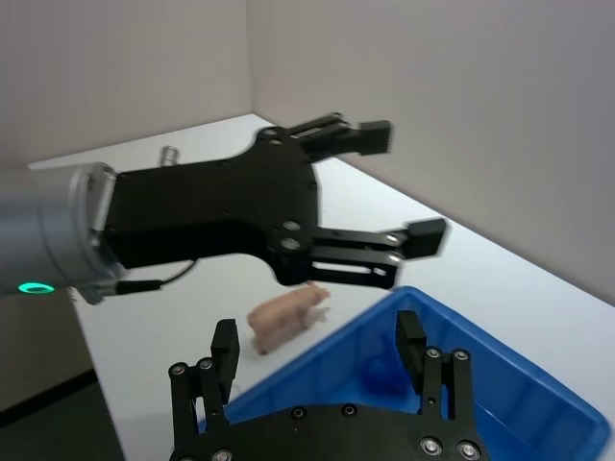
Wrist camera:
Seen from the camera, the point at (75, 46) lies at a depth of 66.3 cm.
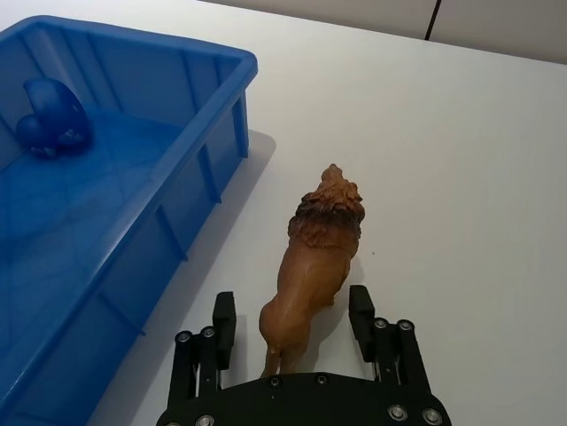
Seen from the camera, the point at (350, 159) lies at a depth of 26.8 cm.
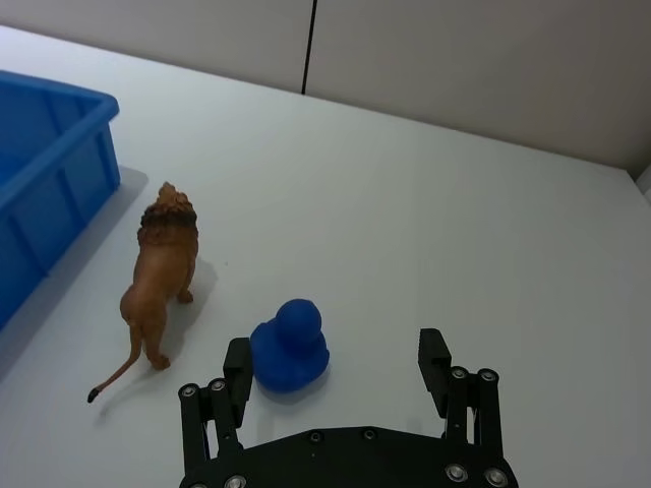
Seen from the camera, the point at (417, 315) lies at a depth of 28.8 cm.
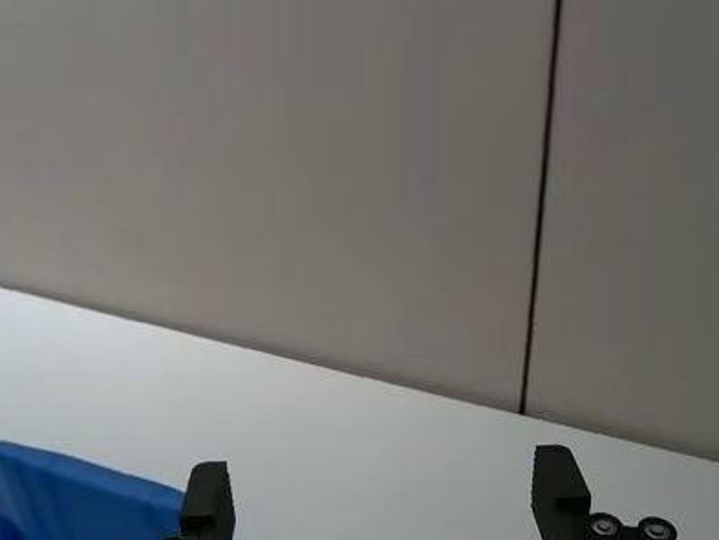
Seen from the camera, the point at (690, 39) lies at a depth of 39.4 cm.
